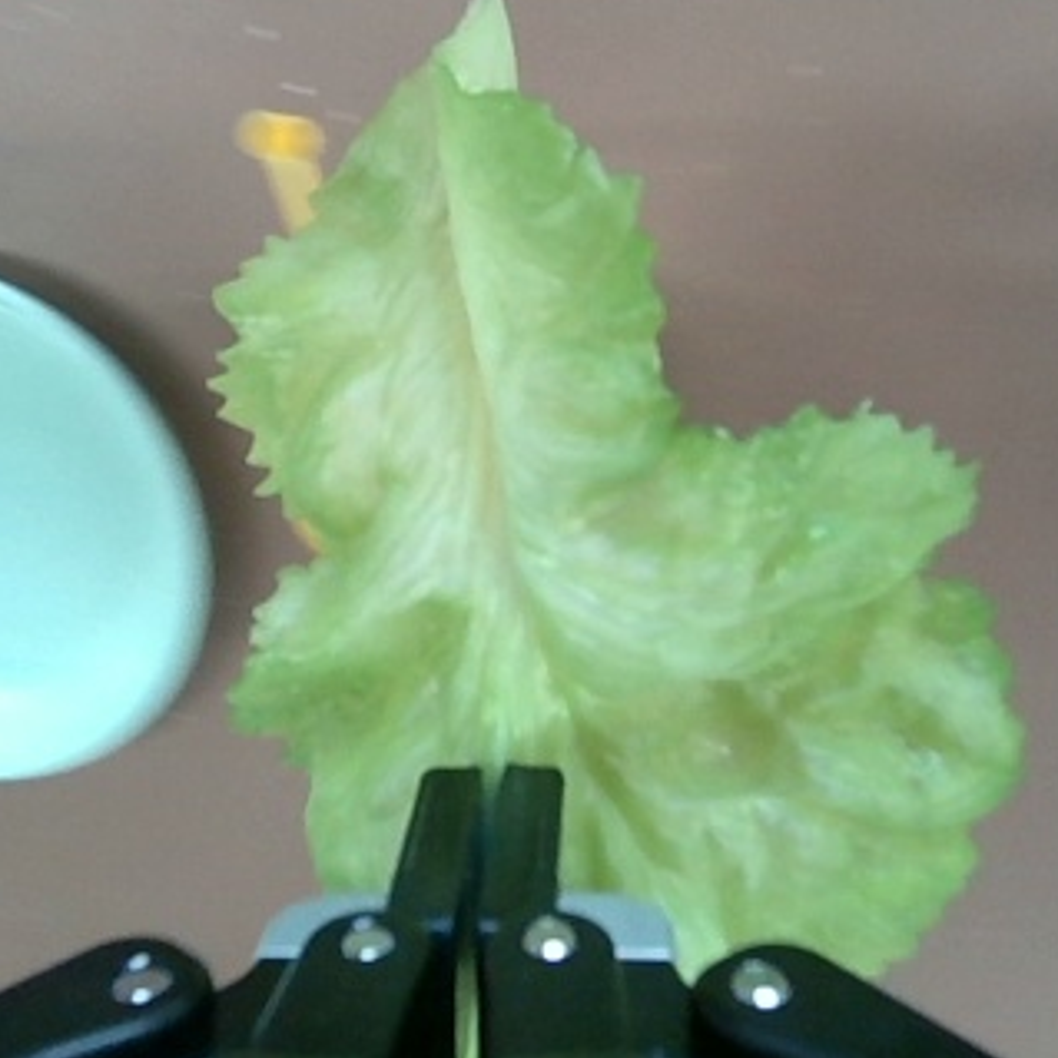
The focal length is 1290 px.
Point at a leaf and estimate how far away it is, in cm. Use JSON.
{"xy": [595, 578], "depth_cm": 17.1}
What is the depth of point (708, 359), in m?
0.414
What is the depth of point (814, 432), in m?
0.181
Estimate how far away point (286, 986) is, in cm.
11.2
